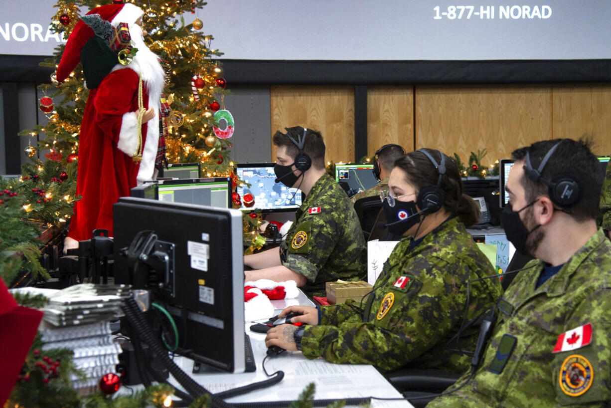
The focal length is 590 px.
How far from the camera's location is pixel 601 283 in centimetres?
121

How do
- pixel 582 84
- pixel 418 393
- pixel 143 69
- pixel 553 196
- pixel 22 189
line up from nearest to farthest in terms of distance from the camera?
pixel 553 196 < pixel 418 393 < pixel 22 189 < pixel 143 69 < pixel 582 84

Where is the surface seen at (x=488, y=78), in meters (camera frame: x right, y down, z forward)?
(2.14, -1.47, 6.92)

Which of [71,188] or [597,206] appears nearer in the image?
[597,206]

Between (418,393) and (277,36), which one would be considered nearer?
(418,393)

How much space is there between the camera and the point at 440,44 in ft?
22.2

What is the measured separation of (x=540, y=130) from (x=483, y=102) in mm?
847

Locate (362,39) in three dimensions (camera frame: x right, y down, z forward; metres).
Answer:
(0.65, -1.86, 6.70)

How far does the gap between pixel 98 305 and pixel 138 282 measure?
296 mm

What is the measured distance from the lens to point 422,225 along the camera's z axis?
1.91 m

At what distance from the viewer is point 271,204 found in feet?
16.1

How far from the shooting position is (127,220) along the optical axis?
1443 mm

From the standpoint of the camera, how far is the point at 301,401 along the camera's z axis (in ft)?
3.01

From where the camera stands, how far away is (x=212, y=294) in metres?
1.22

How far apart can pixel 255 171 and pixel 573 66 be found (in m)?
4.34

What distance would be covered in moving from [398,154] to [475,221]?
6.52 feet

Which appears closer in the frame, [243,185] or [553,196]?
[553,196]

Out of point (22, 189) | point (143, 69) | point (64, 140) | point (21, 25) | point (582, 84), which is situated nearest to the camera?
point (22, 189)

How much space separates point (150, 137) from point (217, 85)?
2.01 meters

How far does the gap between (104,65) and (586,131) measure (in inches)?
249

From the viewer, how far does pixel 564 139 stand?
57.1 inches

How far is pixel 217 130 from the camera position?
4.46m

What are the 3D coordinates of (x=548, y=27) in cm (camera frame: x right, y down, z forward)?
(283, -206, 691)
